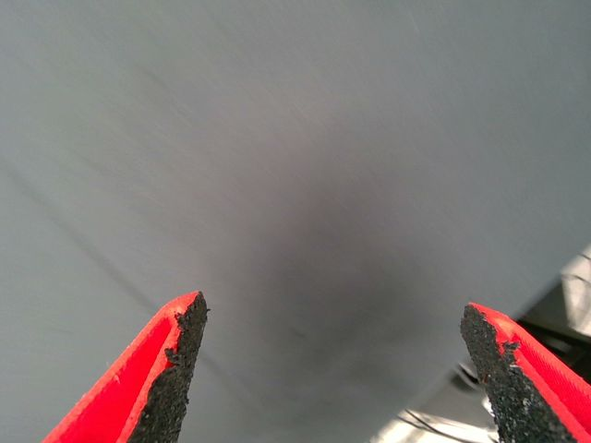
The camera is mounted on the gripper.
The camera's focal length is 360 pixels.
Prompt: Is the surface at (545,136) more remote from the camera than the surface at (194,358)?
Response: yes

Prompt: Of the surface at (549,188) and the surface at (106,42), which one is farther from the camera?
Response: the surface at (549,188)

Prompt: What's the distance from my viewpoint to the surface at (284,77)?
Response: about 0.18 m

Prompt: Tell me if the surface at (391,321) is beyond 0.4 m from the camera.
Response: no

Prompt: Find the distance between the surface at (106,42) and the surface at (391,321).
Response: about 0.21 m

Prompt: How far back from the lens is the surface at (178,269)?
Response: about 0.19 m

Prompt: need distance the surface at (178,269) to the surface at (194,358)
Response: about 0.12 m

